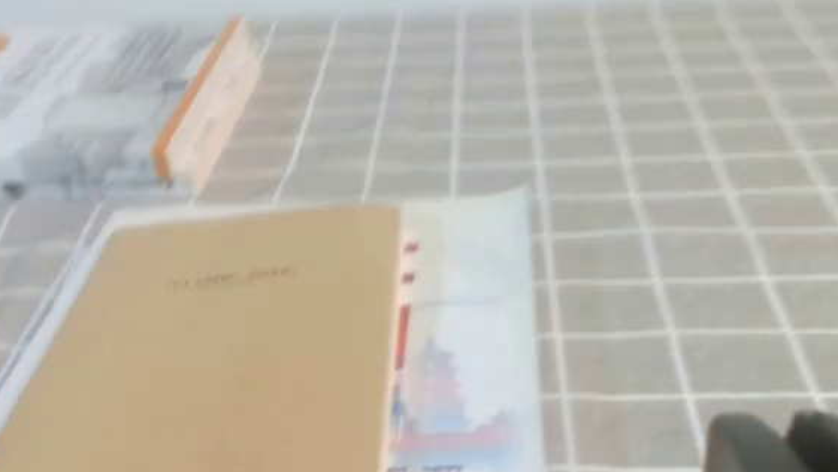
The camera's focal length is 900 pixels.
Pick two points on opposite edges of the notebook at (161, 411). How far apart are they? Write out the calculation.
Physical span ~ 14.0 cm
Edges: (12, 411), (387, 411)
Span in the image = 387 - 12 = 375 px
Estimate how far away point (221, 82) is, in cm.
55.5
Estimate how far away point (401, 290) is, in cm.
38.6
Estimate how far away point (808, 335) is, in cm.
37.7
